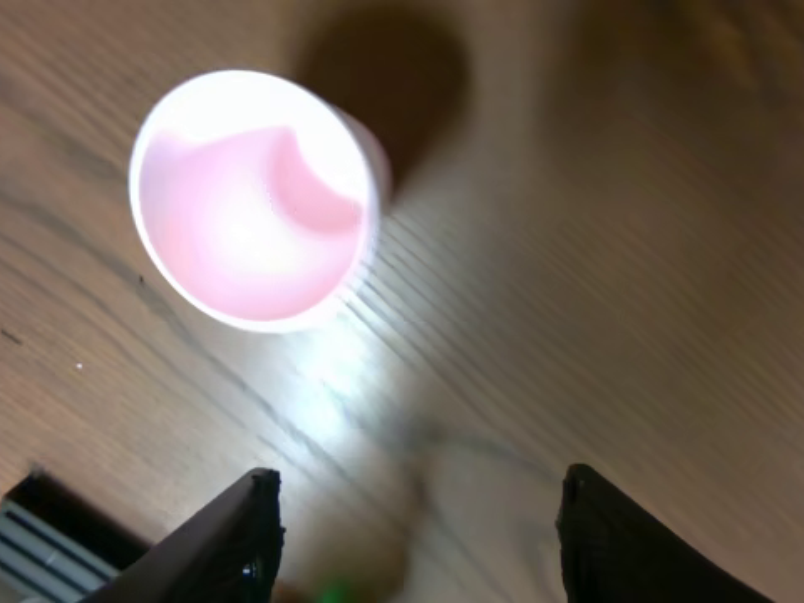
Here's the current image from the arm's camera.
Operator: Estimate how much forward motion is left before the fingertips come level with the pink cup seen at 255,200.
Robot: 16.4 centimeters
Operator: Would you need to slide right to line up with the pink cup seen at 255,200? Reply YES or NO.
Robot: NO
